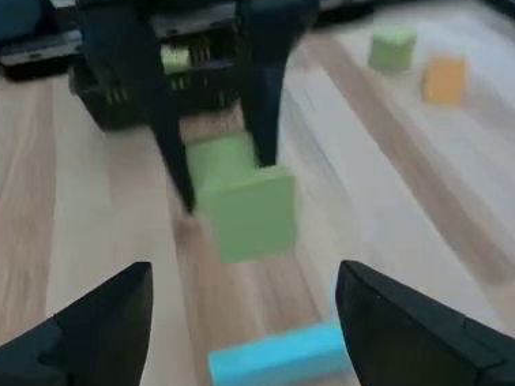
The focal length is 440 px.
Query: Estimate the left/right move needed to align the gripper with the blue bar at 278,358.
Result: Right by 2.4 cm
Query: Say the depth of the green bar at 239,197.
Result: Approximately 15.0 cm
Query: Quick check: fingertips to the blue bar at 278,358, along the approach axis, how far?
Result: Approximately 7.5 cm
Query: My hand camera: how far up or down to the green bar at 239,197 from my aim?
Result: Up by 0.6 cm
